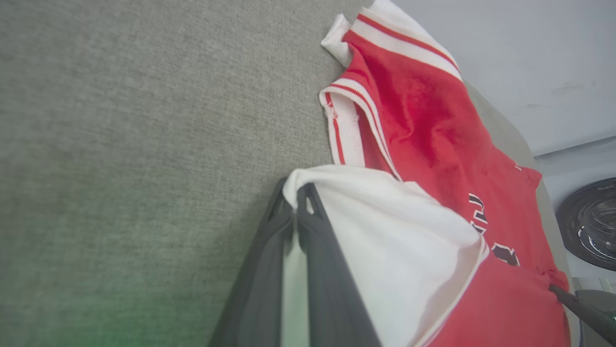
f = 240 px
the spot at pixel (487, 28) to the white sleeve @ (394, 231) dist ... 22 inches.
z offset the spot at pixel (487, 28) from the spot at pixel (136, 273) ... 16 inches.
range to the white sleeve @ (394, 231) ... 5 inches.
